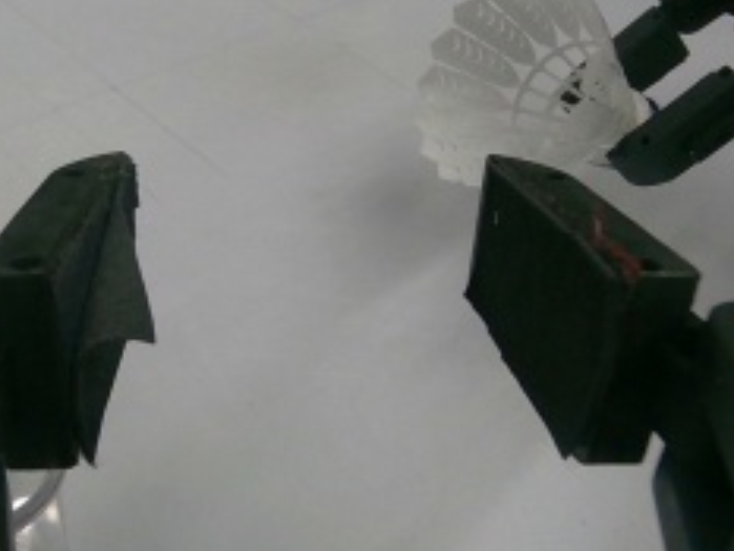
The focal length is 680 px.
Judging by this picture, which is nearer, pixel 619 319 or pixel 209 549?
pixel 619 319

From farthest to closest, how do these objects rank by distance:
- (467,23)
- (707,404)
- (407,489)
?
(467,23) → (407,489) → (707,404)

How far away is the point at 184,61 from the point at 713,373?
290mm

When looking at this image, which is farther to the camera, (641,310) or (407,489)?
(407,489)

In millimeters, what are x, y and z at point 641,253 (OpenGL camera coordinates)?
(32, 3, -86)

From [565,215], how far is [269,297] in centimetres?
15.0

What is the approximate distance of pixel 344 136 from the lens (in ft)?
1.00

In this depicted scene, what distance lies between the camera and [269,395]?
8.11 inches

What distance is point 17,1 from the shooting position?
0.32 meters

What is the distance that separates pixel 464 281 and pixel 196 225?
102 mm

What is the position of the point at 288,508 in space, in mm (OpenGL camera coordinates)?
(-22, -62, -184)

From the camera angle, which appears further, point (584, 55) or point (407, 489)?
point (584, 55)

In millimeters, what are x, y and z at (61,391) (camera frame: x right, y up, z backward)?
(-35, -13, -74)

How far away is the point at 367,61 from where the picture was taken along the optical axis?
0.35 meters

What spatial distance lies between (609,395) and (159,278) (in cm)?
17.0

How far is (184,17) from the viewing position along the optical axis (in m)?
0.34

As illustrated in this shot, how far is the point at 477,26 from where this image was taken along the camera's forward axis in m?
0.22

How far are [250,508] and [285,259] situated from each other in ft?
0.31

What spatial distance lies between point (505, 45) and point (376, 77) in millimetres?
134

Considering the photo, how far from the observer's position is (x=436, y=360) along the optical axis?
9.16 inches

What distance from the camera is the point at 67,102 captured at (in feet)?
0.90

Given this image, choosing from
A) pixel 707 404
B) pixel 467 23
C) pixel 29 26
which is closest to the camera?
pixel 707 404

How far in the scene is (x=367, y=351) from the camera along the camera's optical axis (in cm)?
22.7
